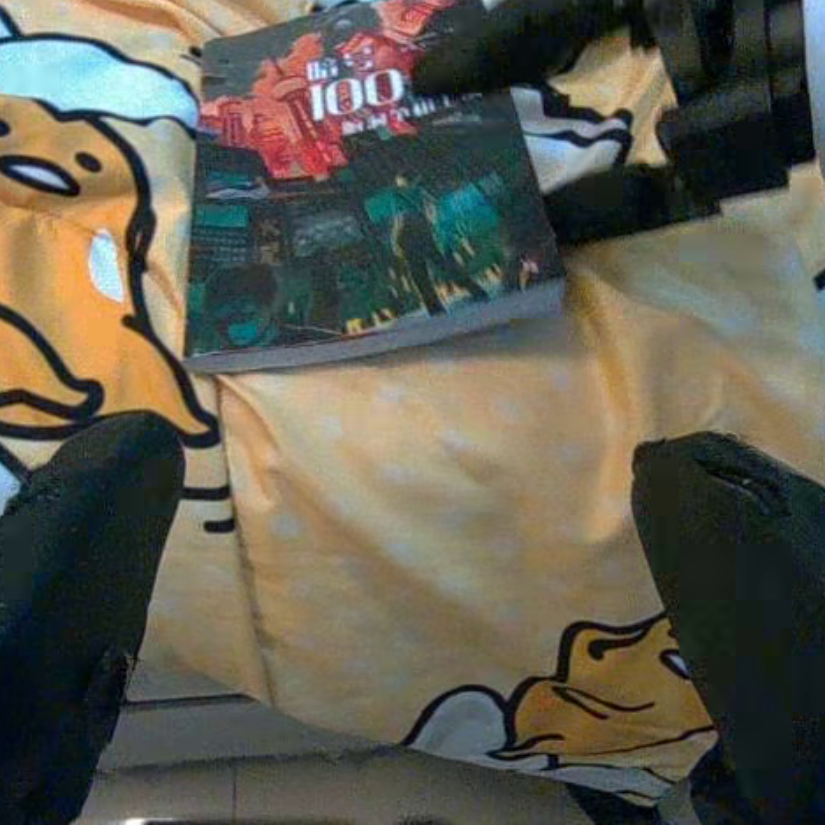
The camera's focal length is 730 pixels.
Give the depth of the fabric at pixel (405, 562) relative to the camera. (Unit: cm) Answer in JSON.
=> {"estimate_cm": 28.3}
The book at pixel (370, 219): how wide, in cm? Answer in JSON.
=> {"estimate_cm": 13.5}
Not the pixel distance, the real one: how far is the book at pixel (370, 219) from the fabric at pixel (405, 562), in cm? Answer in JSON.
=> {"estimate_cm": 13.5}
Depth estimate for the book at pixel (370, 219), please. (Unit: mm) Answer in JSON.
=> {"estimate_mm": 283}
